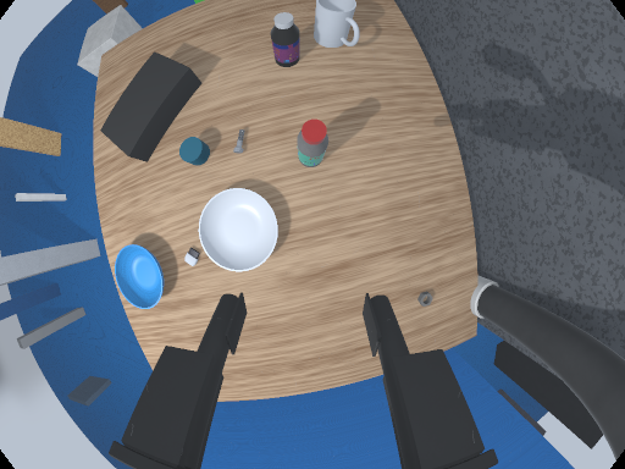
camera distance the bowl at (238, 230) minus the bottle at (313, 137) (cm) = 13.5
farther one between the cylinder at (194, 150) and the nut at (427, 301) = nut
the plug at (192, 257) distance from viewpoint (cm) = 39.3
depth to the bolt at (239, 142) (cm) = 37.4
